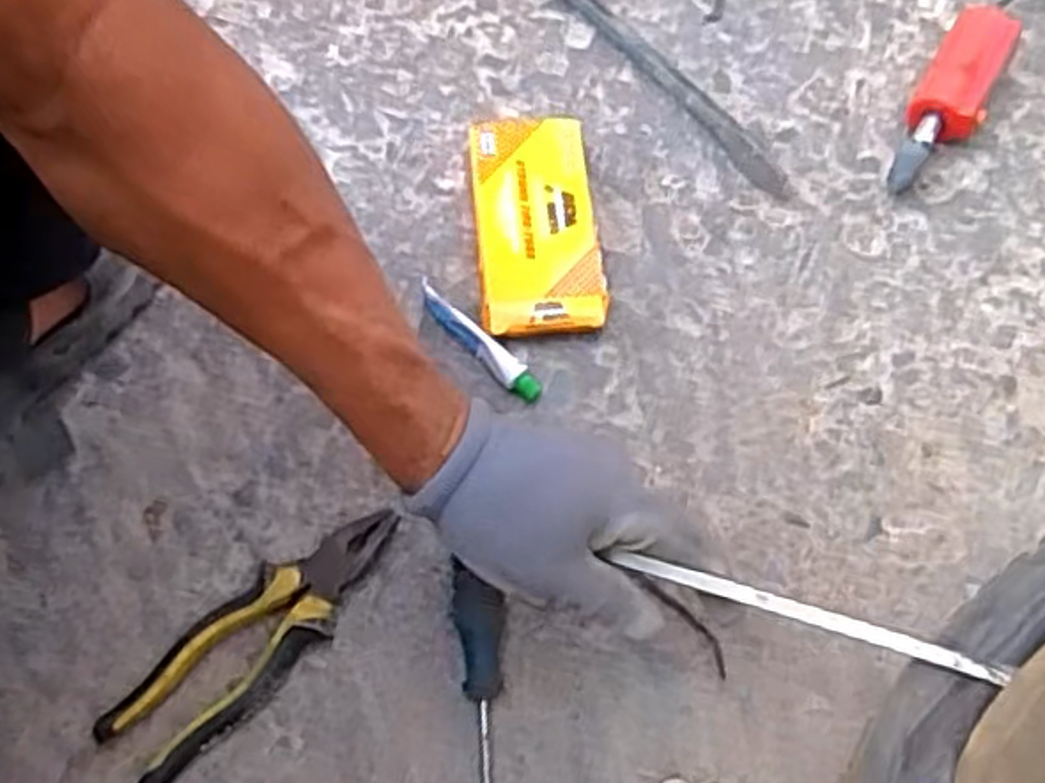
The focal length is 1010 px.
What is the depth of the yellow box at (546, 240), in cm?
64.8
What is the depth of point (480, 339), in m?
0.608
